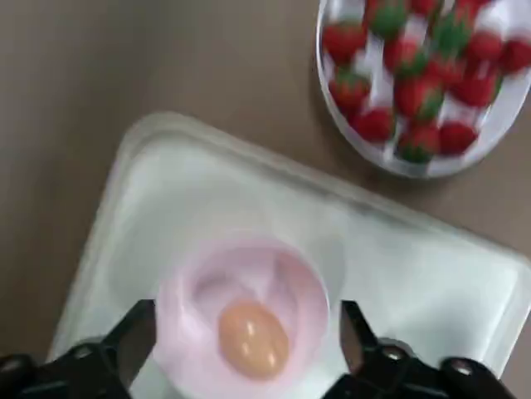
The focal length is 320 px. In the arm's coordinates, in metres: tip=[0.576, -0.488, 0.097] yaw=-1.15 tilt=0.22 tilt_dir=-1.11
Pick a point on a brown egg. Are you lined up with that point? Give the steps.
Brown egg: at (250, 337)
Where the gripper would land: (234, 262)
Offset right in the image ≈ 0.010 m
Offset up in the image ≈ -0.052 m
Image right, in the arm's axes = (cos(yaw), sin(yaw)) = (cos(-1.15), sin(-1.15)) = (0.408, -0.913)
Image up, in the arm's axes = (-sin(yaw), cos(yaw)) = (0.913, 0.408)
Move = offset right × image right + offset up × image up = 0.010 × (0.408, -0.913) + (-0.052) × (0.913, 0.408) = (-0.043, -0.030) m
Goal = tip + move = (0.576, -0.488) + (-0.043, -0.030) = (0.533, -0.518) m
Length of the move = √((-0.043)² + (-0.030)²) = 0.052 m
Lined up (within 0.02 m)? 0.052 ≥ 0.02, so no
